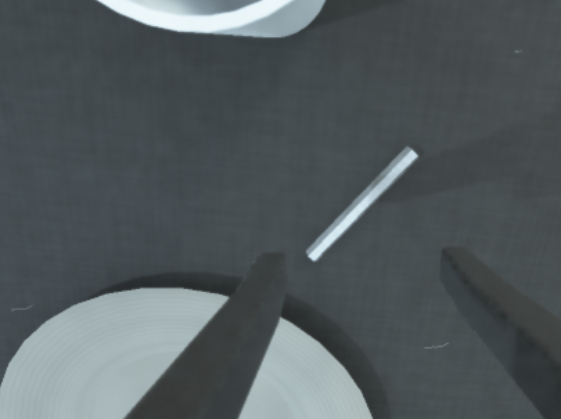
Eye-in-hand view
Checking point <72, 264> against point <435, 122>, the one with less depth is point <435, 122>.
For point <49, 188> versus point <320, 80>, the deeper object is point <49, 188>.
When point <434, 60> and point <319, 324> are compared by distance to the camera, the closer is point <434, 60>.
